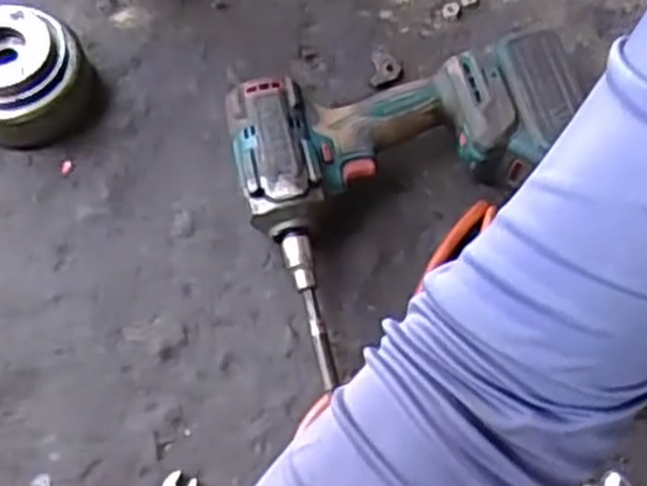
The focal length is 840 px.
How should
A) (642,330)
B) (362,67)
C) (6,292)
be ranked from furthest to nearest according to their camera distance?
(362,67) > (6,292) > (642,330)

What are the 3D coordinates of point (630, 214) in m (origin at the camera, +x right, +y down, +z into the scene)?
(0.093, -0.009, 0.252)

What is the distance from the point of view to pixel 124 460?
574mm

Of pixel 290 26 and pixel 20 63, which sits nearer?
pixel 20 63

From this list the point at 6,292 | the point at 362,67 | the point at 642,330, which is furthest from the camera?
the point at 362,67

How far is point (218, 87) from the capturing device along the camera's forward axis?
0.691 meters

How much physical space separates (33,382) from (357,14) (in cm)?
40.1

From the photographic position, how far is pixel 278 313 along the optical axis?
61.6cm

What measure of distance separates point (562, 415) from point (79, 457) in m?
0.392

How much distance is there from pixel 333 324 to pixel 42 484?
225 mm

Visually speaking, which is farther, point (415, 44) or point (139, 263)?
point (415, 44)

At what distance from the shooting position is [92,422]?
58.3 centimetres

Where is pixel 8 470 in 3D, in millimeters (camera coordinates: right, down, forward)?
(-213, 154, 573)

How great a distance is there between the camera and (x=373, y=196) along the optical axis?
0.656 meters

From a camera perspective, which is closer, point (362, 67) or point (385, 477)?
point (385, 477)

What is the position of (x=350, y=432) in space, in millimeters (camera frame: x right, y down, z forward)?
(9, 65, 286)

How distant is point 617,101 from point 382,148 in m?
0.369

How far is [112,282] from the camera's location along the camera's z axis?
62.5cm

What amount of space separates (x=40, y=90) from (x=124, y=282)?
0.517 ft

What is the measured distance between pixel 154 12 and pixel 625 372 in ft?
1.841

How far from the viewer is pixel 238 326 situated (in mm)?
615

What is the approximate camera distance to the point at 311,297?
0.589 meters

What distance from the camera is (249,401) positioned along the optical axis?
0.595m
